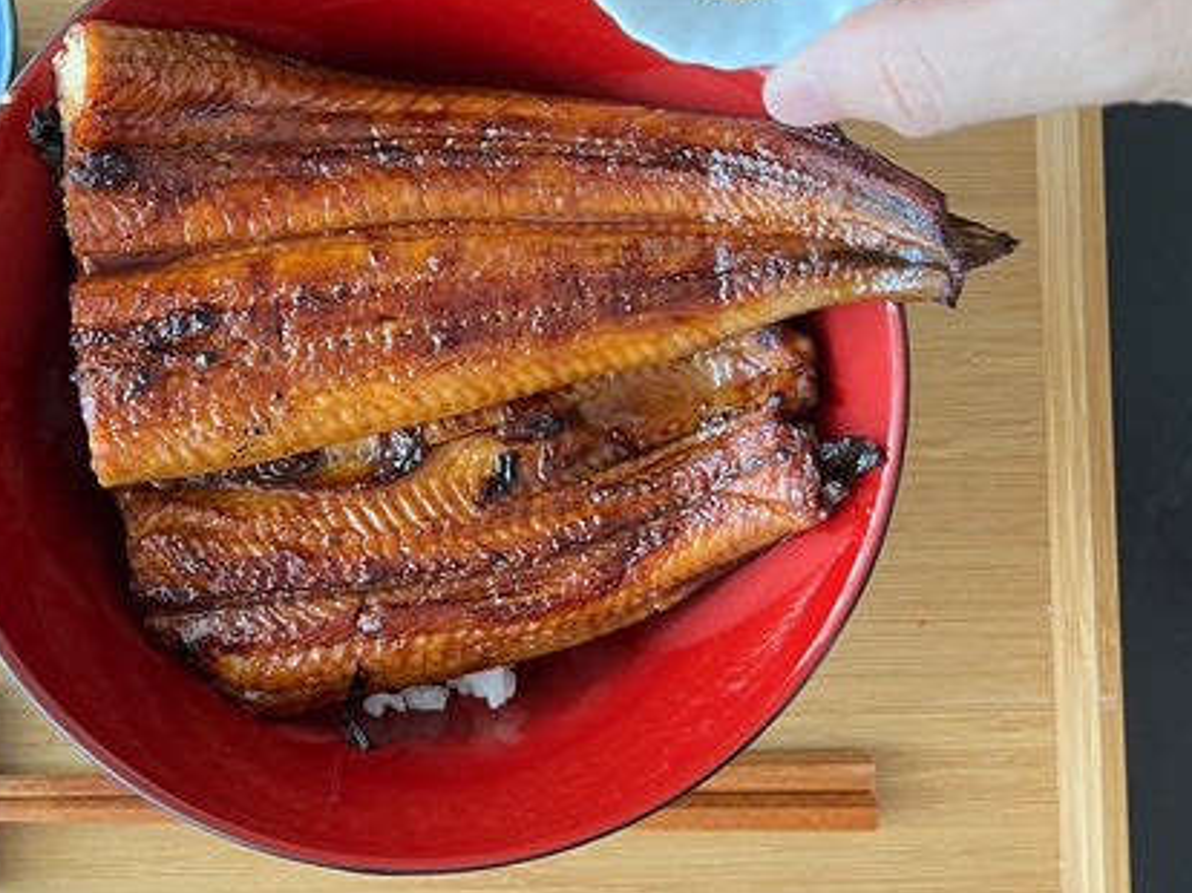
Give me the range from the camera to the grilled eel fillet at (444, 352). Round it. Answer: Close to 45 centimetres.
Let me know the length of the grilled eel fillet at (444, 352). Round it. Answer: I'd guess 18 centimetres.
What is the distance between the wooden chopstick at (116, 802) and the red bowl at (70, 525), measured point to point? Round it. Answer: It's about 6 centimetres.
